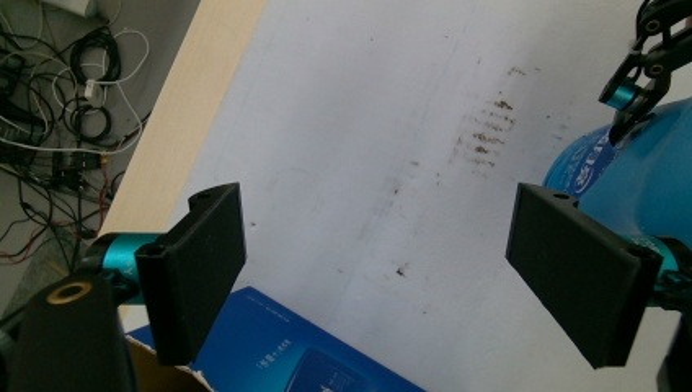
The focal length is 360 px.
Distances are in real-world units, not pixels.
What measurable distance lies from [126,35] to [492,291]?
1.40 meters

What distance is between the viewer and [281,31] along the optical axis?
1.211 ft

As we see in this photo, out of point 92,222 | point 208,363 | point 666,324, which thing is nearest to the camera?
point 208,363

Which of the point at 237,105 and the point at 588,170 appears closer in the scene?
the point at 588,170

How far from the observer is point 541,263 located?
94mm

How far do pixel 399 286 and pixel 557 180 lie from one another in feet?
0.54

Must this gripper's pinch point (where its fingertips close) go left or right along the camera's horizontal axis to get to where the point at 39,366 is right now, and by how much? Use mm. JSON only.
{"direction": "left", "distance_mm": 52}

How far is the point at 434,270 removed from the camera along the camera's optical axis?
0.33 metres

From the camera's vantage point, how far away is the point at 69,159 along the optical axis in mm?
1210

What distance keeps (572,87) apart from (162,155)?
1.407 ft

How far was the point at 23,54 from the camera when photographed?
1259 millimetres

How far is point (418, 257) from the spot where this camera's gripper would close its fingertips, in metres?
0.23

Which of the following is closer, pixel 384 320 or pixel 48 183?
pixel 384 320

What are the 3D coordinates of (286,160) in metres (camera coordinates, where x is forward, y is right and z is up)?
(0.362, -0.061, 0.036)

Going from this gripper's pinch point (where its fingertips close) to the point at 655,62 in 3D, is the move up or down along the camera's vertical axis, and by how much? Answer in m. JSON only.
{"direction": "up", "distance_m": 0.070}

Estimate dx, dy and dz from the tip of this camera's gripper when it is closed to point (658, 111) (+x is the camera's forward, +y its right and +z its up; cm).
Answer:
(8.7, 16.7, 5.0)

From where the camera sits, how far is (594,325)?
2.92 inches

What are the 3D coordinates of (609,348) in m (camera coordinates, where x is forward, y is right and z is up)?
(0.071, 0.053, -0.031)

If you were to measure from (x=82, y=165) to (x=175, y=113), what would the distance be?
3.472 feet

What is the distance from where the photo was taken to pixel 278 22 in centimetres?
37.0

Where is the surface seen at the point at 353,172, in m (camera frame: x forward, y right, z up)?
(0.348, 0.007, 0.023)

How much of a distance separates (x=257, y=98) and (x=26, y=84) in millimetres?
1392

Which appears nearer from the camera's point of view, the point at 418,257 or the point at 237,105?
the point at 418,257

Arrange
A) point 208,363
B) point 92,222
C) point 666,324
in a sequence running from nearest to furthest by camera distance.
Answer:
point 208,363 → point 666,324 → point 92,222

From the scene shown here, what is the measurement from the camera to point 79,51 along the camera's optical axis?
1226mm

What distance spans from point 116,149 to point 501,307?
4.212ft

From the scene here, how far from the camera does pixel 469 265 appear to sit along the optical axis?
0.32 meters
